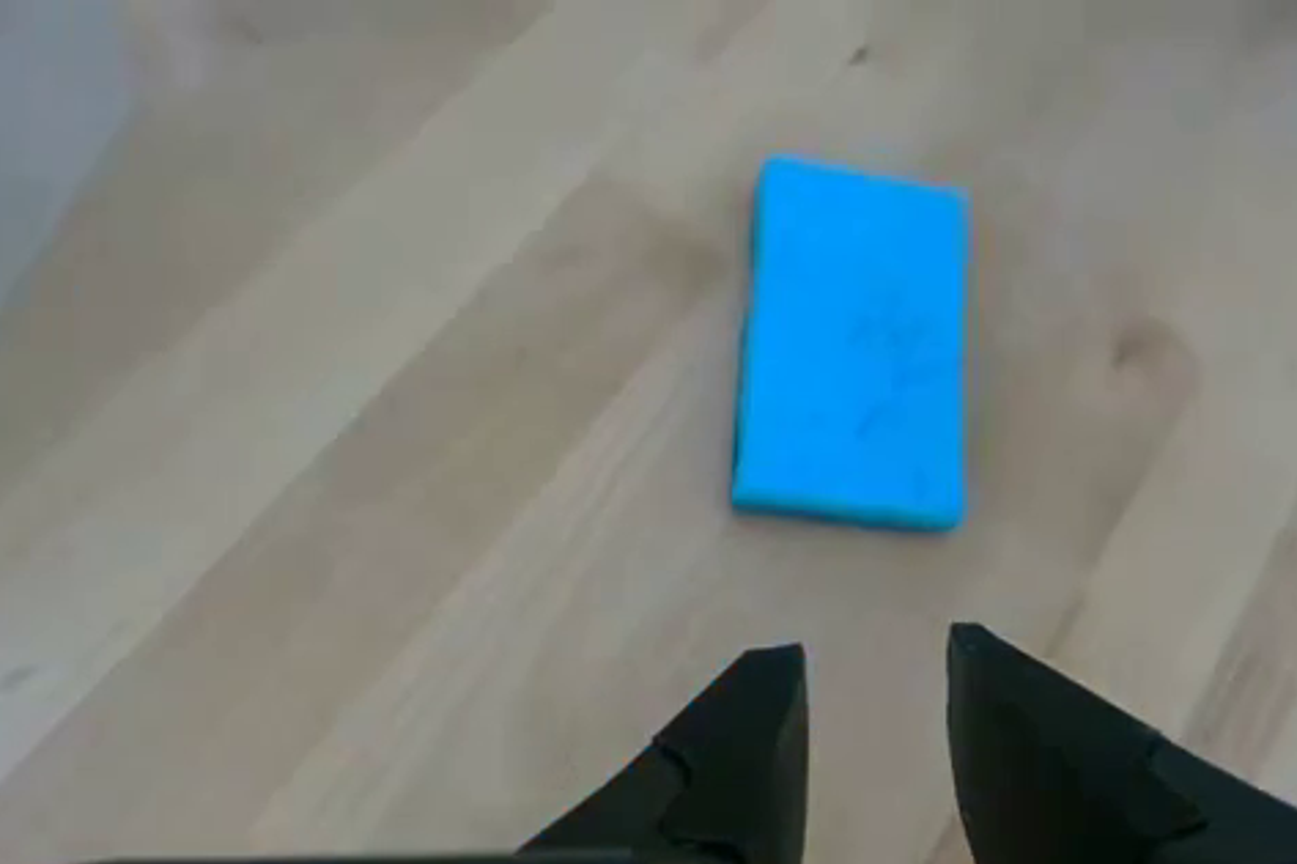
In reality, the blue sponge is 6.1 centimeters wide.
